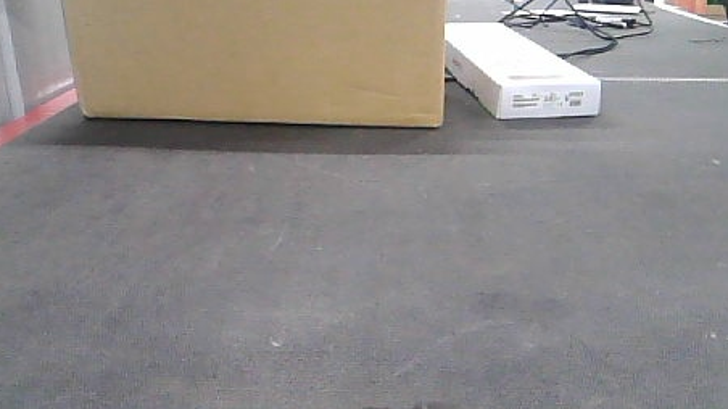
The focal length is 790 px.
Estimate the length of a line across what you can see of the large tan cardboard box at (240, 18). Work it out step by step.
True size ≈ 44.4 cm
Edge pixels: (65, 18), (443, 18)
Size in pixels = 443 - 65 = 378 px
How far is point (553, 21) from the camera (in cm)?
213.9
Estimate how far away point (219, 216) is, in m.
0.658
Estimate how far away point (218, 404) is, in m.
0.407
